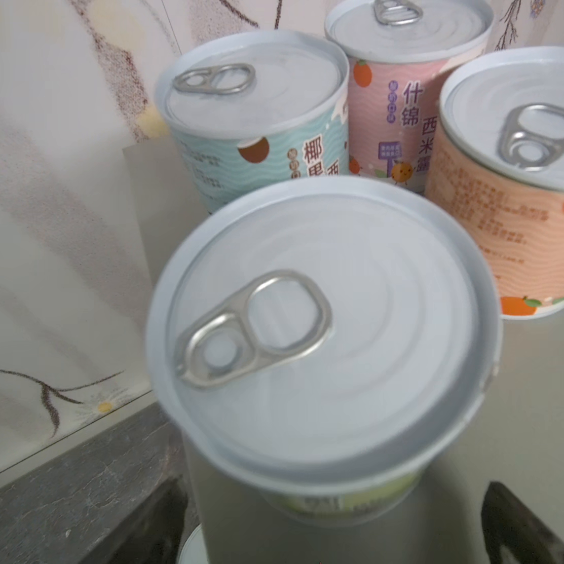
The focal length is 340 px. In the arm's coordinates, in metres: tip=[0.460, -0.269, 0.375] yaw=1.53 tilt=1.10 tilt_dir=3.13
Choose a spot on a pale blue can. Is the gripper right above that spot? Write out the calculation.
Pale blue can: at (251, 98)
Spot straight below the gripper: (329, 496)
Offset right in the image: about -0.026 m
Offset up in the image: about 0.117 m
Image right, in the arm's axes = (cos(yaw), sin(yaw)) = (cos(1.53), sin(1.53)) = (0.041, 0.999)
Image up, in the arm's axes = (-sin(yaw), cos(yaw)) = (-0.999, 0.041)
Move = offset right * image right + offset up * image up = -0.026 * (0.041, 0.999) + 0.117 * (-0.999, 0.041) = (-0.118, -0.021) m
Target = tip + move = (0.460, -0.269) + (-0.118, -0.021) = (0.342, -0.290) m
Distance to move = sqrt((-0.118)^2 + (-0.021)^2) = 0.120 m
Lined up (within 0.02 m)? 0.120 >= 0.02, so no
